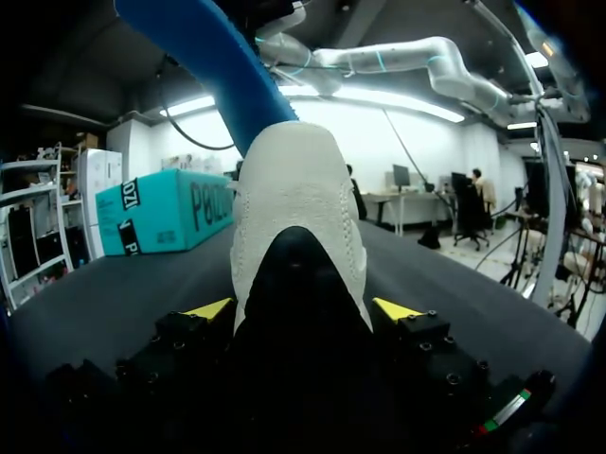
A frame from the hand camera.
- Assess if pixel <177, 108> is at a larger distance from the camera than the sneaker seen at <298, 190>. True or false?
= true
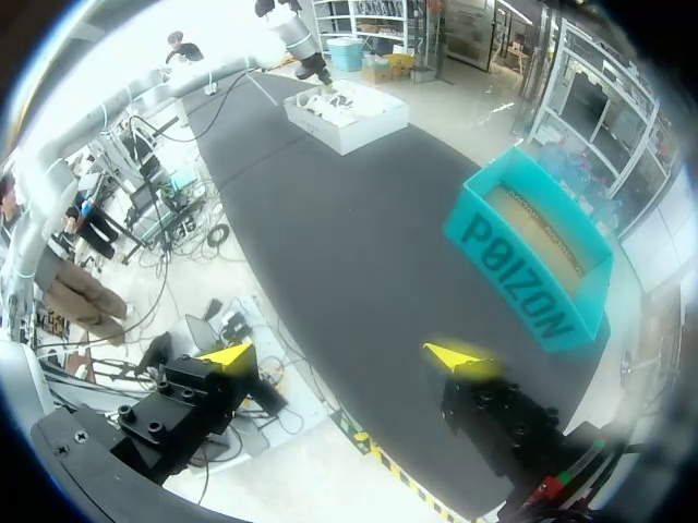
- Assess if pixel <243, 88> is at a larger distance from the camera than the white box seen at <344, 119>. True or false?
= true
